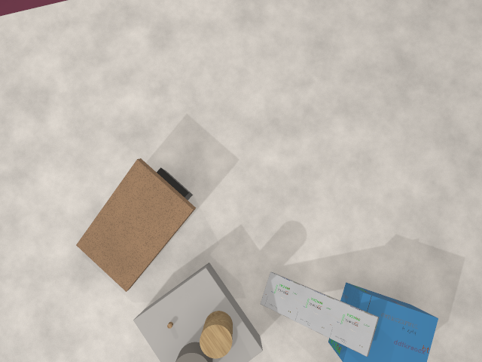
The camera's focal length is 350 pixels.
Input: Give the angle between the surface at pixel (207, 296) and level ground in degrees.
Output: 0°
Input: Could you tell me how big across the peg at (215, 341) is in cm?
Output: 3.9 centimeters
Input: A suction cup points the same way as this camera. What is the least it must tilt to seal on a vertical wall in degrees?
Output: 84°
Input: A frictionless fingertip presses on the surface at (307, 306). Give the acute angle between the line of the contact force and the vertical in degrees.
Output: 34°
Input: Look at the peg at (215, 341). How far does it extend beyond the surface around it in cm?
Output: 6.4 centimeters
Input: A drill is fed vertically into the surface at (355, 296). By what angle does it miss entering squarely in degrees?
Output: 90°
